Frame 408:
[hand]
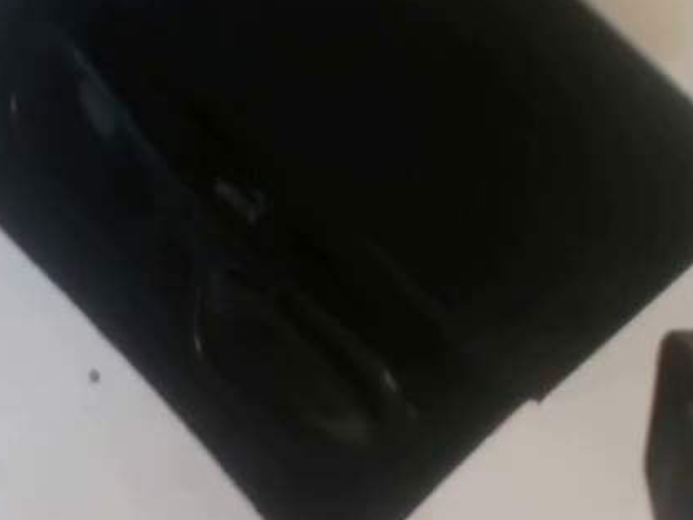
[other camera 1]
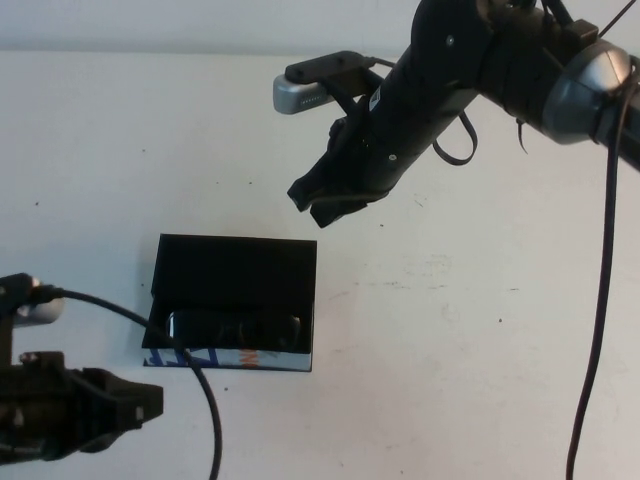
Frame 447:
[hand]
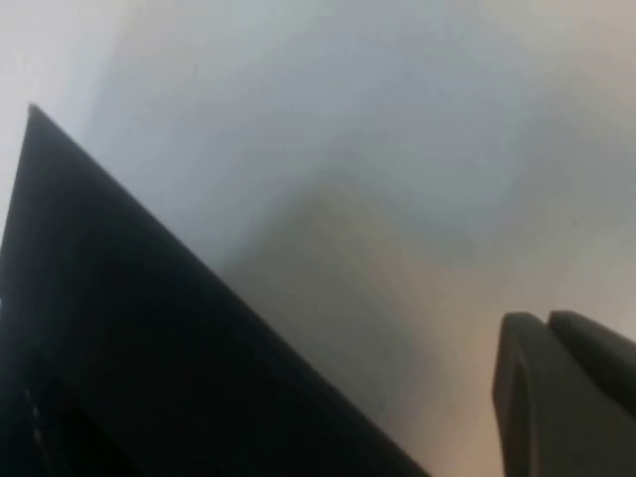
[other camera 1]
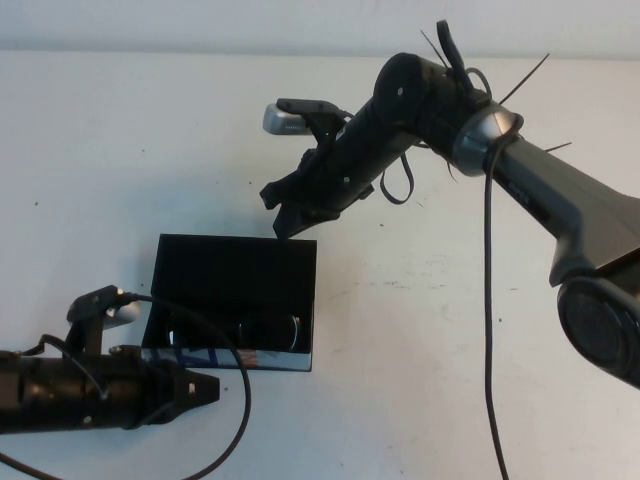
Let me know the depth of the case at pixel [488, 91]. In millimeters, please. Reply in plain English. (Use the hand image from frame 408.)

That's 236mm.

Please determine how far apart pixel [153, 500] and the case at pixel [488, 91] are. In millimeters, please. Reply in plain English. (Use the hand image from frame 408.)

Close to 145mm.

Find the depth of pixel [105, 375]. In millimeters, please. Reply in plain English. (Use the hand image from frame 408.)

Pixel [105, 375] sits about 285mm away.

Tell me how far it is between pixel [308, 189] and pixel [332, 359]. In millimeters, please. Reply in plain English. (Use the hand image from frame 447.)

approx 62mm

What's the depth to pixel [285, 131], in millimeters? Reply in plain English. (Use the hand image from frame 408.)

248mm, roughly.

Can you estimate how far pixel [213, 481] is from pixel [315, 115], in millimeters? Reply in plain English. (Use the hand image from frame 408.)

106mm

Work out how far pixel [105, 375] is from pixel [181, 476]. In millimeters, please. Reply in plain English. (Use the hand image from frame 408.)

The distance is about 36mm.

